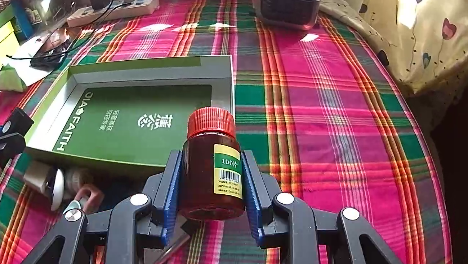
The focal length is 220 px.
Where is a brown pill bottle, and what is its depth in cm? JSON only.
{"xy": [211, 177], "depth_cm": 9.1}
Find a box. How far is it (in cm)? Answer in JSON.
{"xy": [117, 118], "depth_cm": 25.0}
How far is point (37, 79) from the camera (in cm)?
31.3
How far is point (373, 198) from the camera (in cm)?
15.5
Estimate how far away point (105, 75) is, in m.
0.29
